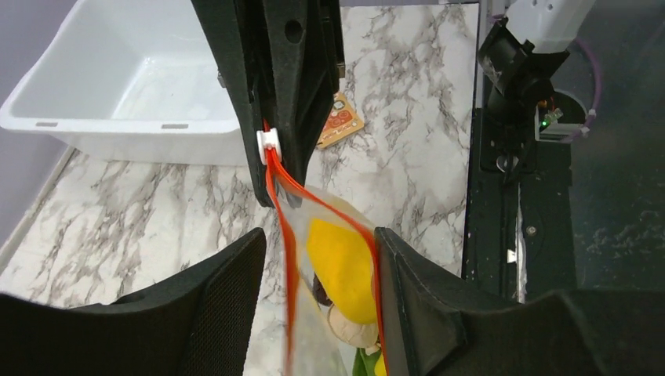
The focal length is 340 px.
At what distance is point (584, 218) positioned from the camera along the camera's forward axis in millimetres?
418

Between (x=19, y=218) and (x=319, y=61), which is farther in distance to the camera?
(x=19, y=218)

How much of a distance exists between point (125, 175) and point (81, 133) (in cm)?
15.1

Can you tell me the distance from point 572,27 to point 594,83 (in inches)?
8.11

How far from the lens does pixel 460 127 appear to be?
511 mm

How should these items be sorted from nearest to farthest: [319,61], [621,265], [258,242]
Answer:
1. [258,242]
2. [319,61]
3. [621,265]

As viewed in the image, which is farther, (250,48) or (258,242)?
(250,48)

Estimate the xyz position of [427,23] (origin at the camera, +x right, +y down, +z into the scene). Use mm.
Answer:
(169, -311, 620)

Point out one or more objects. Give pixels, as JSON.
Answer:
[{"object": "yellow fruit", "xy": [341, 266]}]

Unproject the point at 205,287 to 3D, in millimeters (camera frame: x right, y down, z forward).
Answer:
(-32, 23, 83)

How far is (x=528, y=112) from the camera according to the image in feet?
1.51

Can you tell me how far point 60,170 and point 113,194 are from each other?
164 mm

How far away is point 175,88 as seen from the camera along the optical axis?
665 mm

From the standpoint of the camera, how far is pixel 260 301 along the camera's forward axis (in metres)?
0.45

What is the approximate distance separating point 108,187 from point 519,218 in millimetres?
651

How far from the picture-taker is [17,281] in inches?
21.11

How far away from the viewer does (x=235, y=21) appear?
0.14 m

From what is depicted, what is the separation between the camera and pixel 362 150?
525mm
